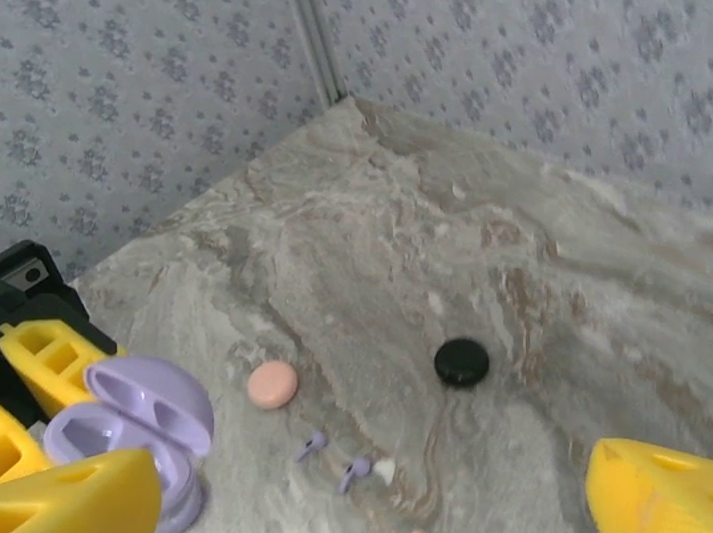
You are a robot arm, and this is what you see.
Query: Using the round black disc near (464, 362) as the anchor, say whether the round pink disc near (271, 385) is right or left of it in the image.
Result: left
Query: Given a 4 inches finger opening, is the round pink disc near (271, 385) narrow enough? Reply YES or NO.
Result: YES
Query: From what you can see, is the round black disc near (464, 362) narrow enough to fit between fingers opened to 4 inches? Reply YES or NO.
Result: YES
